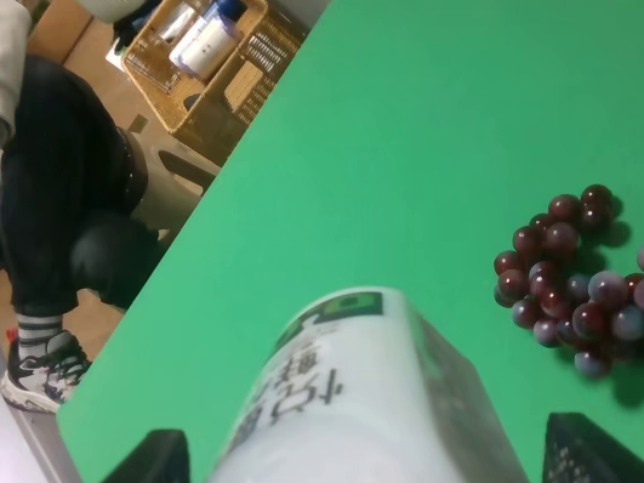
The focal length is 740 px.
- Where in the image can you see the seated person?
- (43, 188)
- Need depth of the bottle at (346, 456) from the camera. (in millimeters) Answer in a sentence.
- It's roughly 97 mm from the lens.
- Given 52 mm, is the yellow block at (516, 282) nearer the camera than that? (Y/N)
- The camera can't see the yellow block from here.
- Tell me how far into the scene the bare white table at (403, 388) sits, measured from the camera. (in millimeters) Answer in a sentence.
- I'd need a view that shows the bare white table, and this one doesn't.
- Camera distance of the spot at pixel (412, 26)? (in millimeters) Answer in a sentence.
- That's 702 mm.
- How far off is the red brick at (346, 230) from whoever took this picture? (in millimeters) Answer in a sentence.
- I can't spot any red brick.
